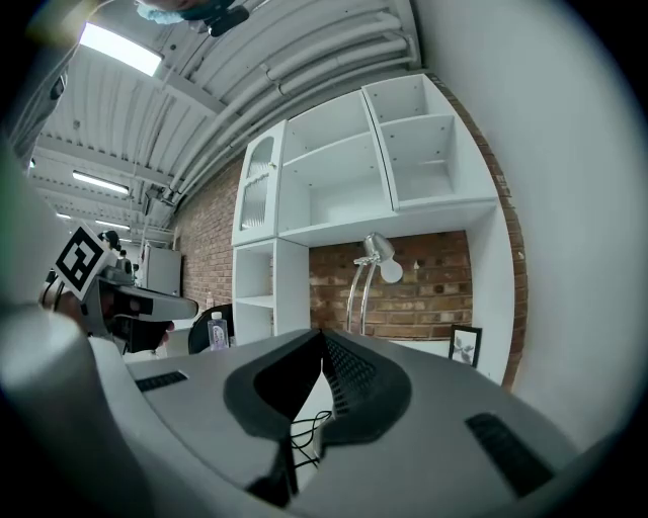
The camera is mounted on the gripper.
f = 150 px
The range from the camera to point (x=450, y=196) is 295 mm.
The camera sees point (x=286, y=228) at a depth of 596 mm.
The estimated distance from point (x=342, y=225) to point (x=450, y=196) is 296 mm.
